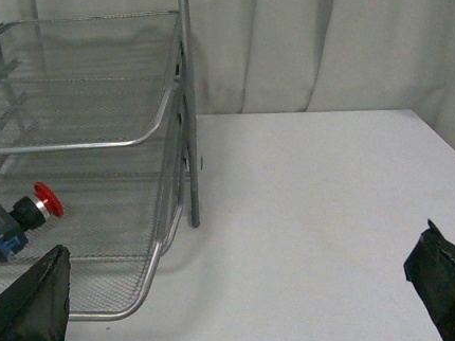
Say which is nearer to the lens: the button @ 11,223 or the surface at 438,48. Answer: button @ 11,223
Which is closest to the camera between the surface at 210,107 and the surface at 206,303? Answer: surface at 206,303
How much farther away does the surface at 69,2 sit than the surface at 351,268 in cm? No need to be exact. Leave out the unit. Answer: 13
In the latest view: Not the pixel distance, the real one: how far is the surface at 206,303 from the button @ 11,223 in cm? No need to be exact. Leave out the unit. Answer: 20
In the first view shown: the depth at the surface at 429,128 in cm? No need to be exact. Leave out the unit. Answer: 72
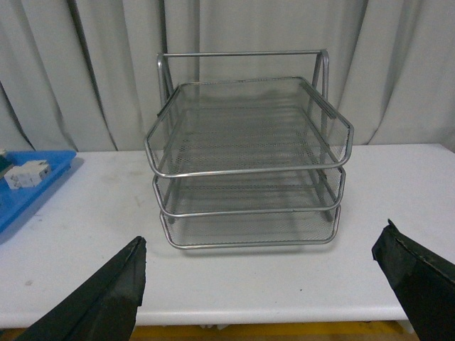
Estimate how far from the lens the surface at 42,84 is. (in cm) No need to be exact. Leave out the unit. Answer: 63
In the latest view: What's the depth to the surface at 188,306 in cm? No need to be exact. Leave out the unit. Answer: 37
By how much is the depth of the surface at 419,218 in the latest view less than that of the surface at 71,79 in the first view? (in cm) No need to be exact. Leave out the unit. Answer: 13
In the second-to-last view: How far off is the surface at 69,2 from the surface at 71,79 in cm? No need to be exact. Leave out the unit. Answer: 12
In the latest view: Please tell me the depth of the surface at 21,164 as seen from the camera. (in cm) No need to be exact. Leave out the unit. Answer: 69
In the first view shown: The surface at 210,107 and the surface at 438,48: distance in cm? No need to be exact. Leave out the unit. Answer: 39
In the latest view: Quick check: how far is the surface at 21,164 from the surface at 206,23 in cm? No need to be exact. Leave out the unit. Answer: 56
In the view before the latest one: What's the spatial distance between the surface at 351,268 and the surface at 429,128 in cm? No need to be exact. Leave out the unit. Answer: 37
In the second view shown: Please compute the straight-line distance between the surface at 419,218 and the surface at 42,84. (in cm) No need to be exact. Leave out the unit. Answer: 82
